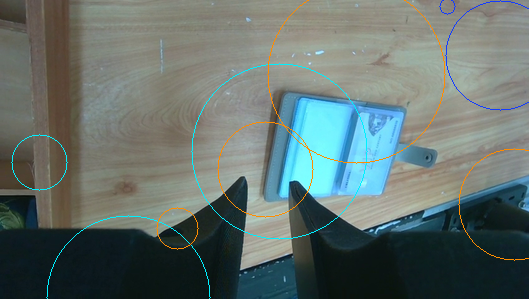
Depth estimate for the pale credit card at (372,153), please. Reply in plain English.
Around 28.3 cm.
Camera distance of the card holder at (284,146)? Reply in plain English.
That's 24.3 cm.
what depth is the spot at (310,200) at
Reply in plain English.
It's 11.1 cm away.
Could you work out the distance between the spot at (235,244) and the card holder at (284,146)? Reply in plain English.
About 15.5 cm.
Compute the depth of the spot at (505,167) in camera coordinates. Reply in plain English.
Around 43.3 cm.
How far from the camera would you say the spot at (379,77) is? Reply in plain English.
Roughly 27.5 cm from the viewpoint.
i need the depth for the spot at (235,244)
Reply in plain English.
I'd say 9.6 cm.
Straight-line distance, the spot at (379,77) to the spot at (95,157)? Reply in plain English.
Roughly 26.5 cm in a straight line.
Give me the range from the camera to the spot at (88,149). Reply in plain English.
19.1 cm or so.
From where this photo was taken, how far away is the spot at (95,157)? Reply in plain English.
The depth is 19.4 cm.
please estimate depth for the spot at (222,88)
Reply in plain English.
Approximately 21.5 cm.
